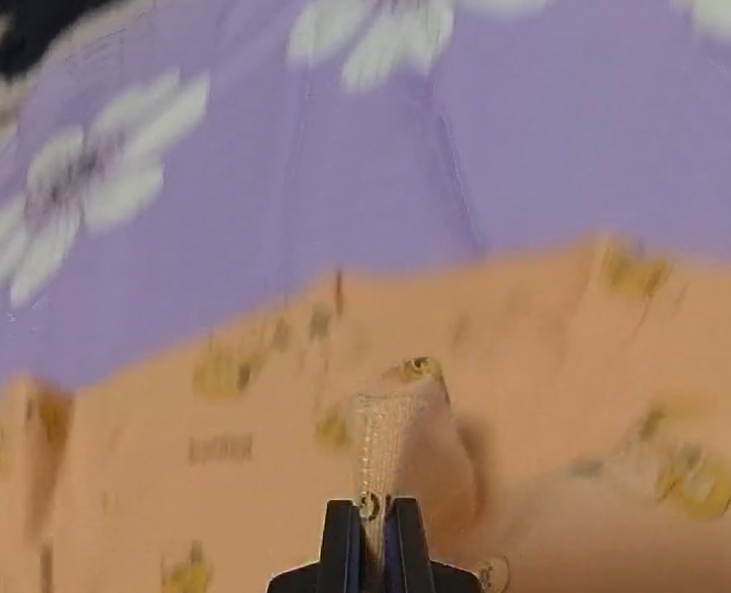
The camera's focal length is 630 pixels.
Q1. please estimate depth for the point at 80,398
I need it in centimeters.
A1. 29.8 cm.

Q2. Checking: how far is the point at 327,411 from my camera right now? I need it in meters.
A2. 0.239 m.

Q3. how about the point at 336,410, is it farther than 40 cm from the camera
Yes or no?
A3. No.

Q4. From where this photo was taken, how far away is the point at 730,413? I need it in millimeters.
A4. 178 mm.

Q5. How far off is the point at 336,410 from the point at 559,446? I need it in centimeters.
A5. 8.6 cm.

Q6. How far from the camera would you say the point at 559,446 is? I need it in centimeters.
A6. 19.5 cm.

